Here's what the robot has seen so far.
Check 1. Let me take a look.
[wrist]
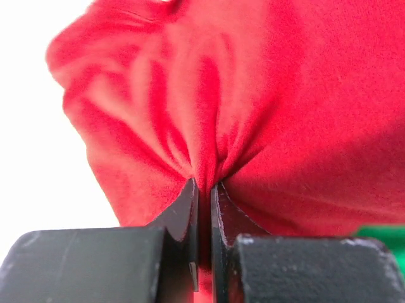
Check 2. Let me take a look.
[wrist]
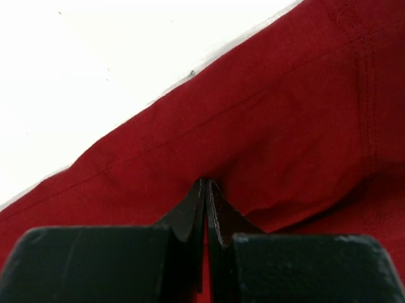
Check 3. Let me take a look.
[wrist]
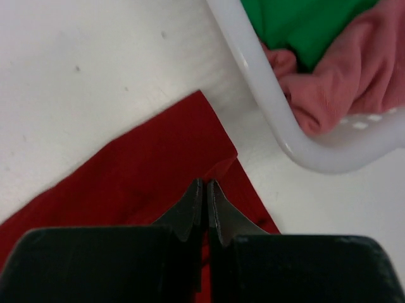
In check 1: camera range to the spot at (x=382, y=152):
126 mm.
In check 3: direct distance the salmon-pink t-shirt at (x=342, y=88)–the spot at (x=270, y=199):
134 mm.
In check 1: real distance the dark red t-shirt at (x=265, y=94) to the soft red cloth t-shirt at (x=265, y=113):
10 mm.
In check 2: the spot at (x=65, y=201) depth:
164 mm.
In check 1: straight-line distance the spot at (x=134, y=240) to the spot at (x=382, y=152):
137 mm.
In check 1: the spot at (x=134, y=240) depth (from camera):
33 mm.
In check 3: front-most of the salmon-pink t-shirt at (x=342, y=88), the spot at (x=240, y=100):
The salmon-pink t-shirt at (x=342, y=88).
